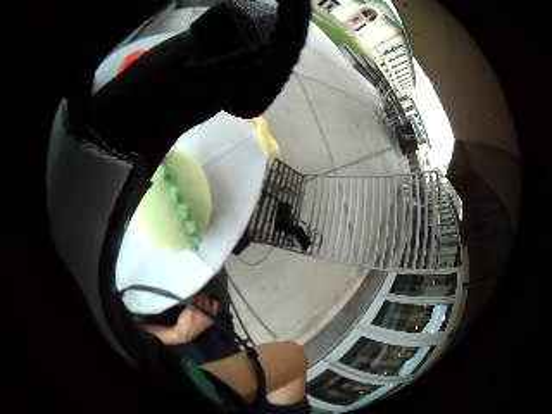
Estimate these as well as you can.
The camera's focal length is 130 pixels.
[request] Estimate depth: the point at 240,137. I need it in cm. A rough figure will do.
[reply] approximately 24 cm
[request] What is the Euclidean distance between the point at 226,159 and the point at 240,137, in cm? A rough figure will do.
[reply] approximately 6 cm
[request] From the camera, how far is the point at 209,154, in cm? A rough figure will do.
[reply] approximately 22 cm
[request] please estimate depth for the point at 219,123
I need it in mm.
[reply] approximately 224 mm
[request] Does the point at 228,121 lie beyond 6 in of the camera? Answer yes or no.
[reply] yes
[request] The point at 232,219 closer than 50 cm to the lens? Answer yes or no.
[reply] yes
